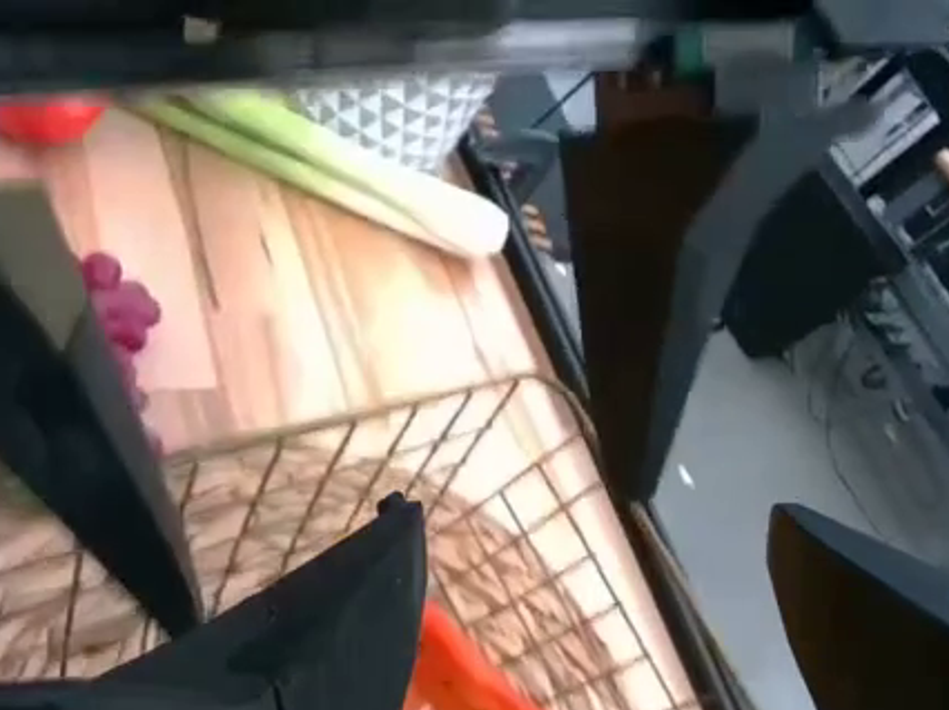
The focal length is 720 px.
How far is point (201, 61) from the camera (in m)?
0.089
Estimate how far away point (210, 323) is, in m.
0.398
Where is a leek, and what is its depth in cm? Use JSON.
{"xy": [335, 159], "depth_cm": 48.1}
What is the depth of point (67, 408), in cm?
8.7
